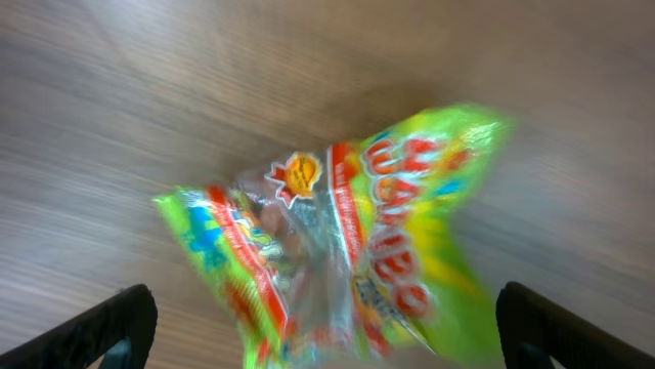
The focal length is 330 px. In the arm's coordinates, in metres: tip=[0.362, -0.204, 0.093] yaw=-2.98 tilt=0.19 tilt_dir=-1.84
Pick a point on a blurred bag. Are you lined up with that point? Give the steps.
Blurred bag: at (348, 236)
Spot straight below the gripper: (315, 214)
Offset right in the picture ≈ 0.015 m
Offset up in the picture ≈ -0.011 m
Picture right, in the arm's axes = (cos(yaw), sin(yaw)) = (cos(-2.98), sin(-2.98)) = (-0.987, -0.161)
Picture up, in the arm's axes = (-sin(yaw), cos(yaw)) = (0.161, -0.987)
Move = offset right × picture right + offset up × picture up = 0.015 × (-0.987, -0.161) + (-0.011) × (0.161, -0.987) = (-0.017, 0.008) m
Goal = tip + move = (0.362, -0.204) + (-0.017, 0.008) = (0.345, -0.196) m
Distance to move = √((-0.017)² + 0.008²) = 0.019 m
Lined up (within 0.02 m)? 0.019 < 0.02, so yes
